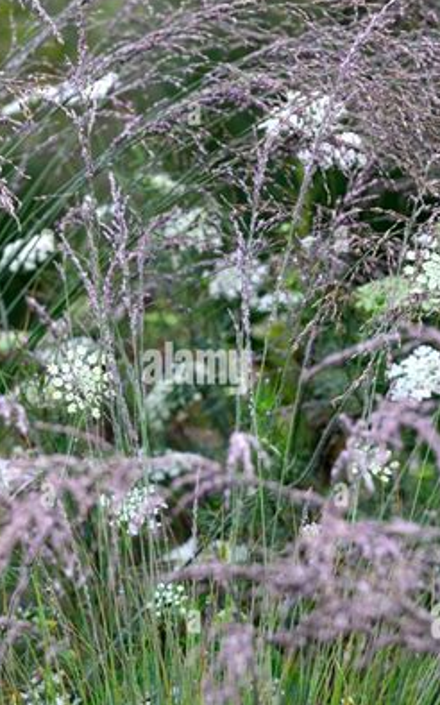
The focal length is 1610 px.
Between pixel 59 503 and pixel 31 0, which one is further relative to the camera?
pixel 31 0

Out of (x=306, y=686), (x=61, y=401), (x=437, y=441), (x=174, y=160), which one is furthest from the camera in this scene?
(x=174, y=160)

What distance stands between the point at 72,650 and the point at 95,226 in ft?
2.58

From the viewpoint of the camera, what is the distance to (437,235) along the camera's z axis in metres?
2.58

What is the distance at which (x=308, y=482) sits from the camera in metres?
2.92

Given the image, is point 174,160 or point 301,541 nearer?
point 301,541

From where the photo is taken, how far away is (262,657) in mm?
2194

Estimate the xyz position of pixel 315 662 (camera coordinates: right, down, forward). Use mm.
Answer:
(136, 440, 2268)

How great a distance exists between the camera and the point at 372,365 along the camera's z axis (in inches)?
102

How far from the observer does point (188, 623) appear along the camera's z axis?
236 cm

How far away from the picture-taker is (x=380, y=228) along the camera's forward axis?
3470 millimetres

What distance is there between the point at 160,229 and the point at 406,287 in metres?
0.50

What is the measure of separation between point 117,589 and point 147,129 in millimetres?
759

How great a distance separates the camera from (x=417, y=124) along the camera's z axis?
8.48ft

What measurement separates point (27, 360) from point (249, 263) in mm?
744

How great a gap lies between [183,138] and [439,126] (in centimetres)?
59

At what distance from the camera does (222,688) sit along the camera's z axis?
2057mm

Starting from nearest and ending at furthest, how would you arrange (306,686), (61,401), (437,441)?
(437,441) < (306,686) < (61,401)

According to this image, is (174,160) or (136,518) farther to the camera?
(174,160)

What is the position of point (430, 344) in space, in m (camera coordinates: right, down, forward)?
(0.39, -0.01, 2.96)

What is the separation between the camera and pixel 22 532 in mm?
1815

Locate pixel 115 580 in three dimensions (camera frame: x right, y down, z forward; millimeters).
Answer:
(-156, 339, 2381)

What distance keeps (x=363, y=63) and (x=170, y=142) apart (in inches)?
23.8
